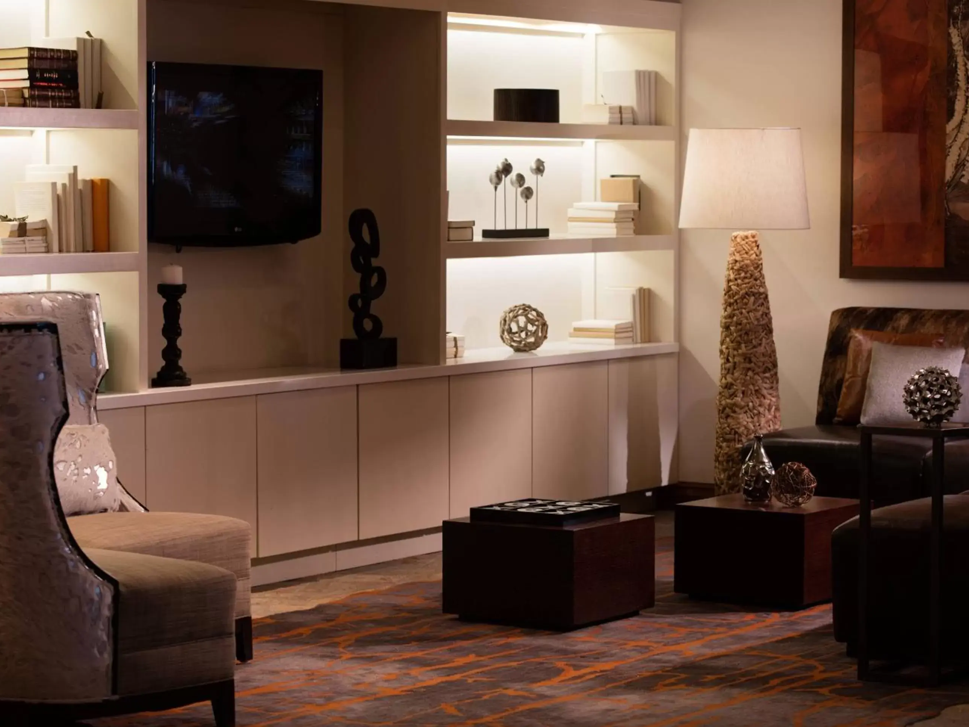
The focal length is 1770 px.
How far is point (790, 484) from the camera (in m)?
5.949
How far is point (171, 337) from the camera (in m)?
6.254
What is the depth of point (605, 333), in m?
8.117
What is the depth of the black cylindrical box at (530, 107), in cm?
758.6
